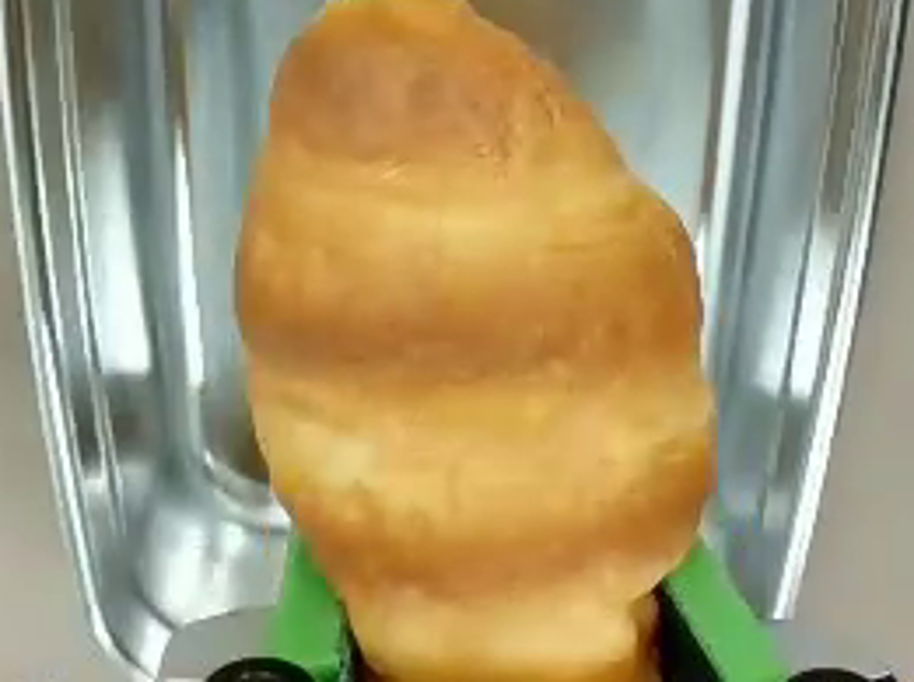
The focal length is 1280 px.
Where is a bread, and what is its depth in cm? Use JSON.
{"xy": [467, 295], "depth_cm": 10.7}
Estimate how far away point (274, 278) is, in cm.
11.1
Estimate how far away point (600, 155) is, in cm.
11.4
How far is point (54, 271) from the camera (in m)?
0.188
